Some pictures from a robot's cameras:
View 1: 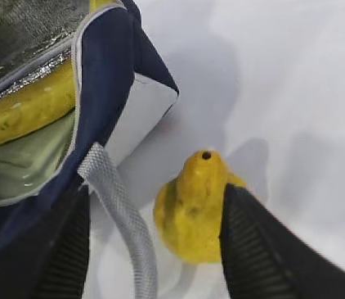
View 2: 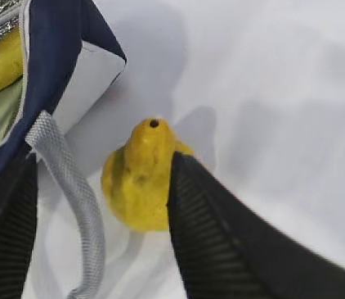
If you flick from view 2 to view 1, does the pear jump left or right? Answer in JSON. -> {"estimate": "right"}
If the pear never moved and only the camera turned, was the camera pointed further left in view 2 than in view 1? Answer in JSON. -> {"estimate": "no"}
